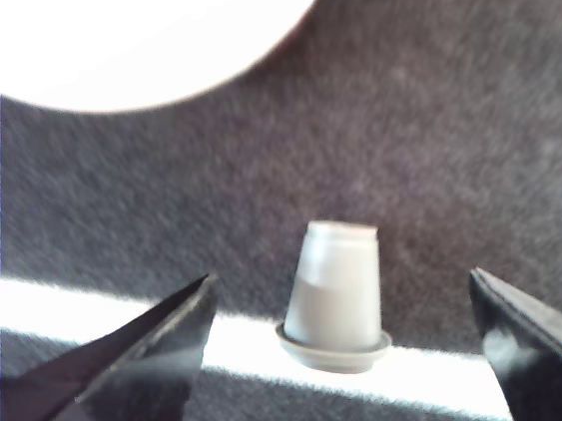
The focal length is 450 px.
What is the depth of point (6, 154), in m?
0.15
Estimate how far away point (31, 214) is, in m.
0.15
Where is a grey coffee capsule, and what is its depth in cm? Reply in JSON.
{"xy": [333, 299], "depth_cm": 13.3}
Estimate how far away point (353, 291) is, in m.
0.13
